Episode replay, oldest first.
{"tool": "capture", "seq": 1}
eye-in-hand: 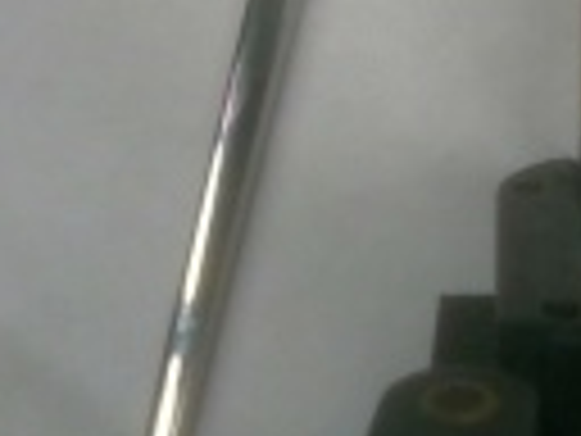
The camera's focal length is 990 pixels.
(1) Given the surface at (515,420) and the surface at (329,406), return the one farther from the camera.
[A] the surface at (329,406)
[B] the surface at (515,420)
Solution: [A] the surface at (329,406)
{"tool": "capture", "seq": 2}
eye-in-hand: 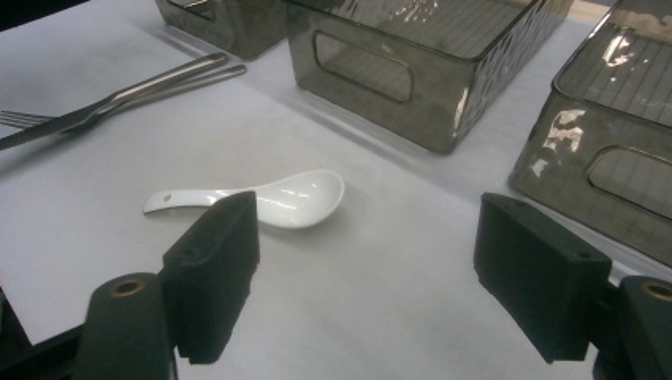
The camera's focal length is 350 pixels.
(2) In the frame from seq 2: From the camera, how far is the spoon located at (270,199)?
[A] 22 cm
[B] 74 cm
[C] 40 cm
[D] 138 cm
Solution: [A] 22 cm
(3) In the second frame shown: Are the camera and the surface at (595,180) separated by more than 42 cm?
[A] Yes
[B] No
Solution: [B] No
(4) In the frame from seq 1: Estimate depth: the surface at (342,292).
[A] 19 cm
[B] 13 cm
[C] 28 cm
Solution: [B] 13 cm
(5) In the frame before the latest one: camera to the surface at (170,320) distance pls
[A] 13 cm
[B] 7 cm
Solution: [A] 13 cm
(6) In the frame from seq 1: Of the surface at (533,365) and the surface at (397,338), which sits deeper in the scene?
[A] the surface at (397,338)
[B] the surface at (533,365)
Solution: [A] the surface at (397,338)
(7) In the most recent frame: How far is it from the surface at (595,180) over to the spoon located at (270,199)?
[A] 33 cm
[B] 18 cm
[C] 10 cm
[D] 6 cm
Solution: [B] 18 cm
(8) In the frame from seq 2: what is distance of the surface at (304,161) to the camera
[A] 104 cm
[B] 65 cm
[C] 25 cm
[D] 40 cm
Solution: [C] 25 cm
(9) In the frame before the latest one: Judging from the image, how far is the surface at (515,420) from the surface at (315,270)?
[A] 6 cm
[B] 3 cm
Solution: [A] 6 cm
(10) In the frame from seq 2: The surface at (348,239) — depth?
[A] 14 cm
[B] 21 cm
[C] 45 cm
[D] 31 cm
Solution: [B] 21 cm
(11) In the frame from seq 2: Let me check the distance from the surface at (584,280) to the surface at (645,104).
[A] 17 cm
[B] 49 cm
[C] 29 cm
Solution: [C] 29 cm
